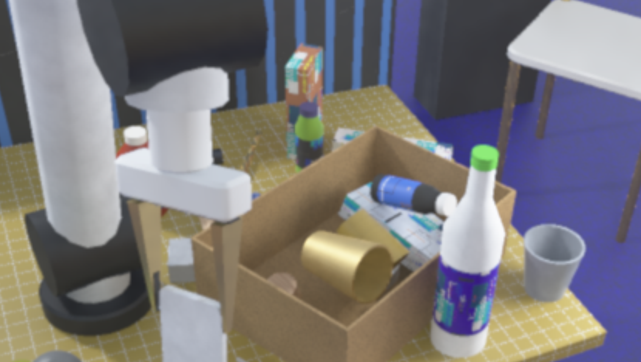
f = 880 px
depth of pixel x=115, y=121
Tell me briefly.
From the lens, pixel x=115, y=121 is about 1.59 meters away.
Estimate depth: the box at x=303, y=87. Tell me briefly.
The distance between the lens and the box at x=303, y=87 is 1.45 meters.
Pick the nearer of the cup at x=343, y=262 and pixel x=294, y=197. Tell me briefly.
Of the cup at x=343, y=262 and pixel x=294, y=197, the camera is closer to the cup at x=343, y=262.
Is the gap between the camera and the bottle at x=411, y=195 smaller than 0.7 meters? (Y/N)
N
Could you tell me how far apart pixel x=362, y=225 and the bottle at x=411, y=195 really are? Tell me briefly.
Measured point to point, pixel x=362, y=225 and the bottle at x=411, y=195 are 0.08 meters apart.
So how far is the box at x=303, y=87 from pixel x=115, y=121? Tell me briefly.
Straight-line distance, the box at x=303, y=87 to pixel x=115, y=121: 0.35 meters.
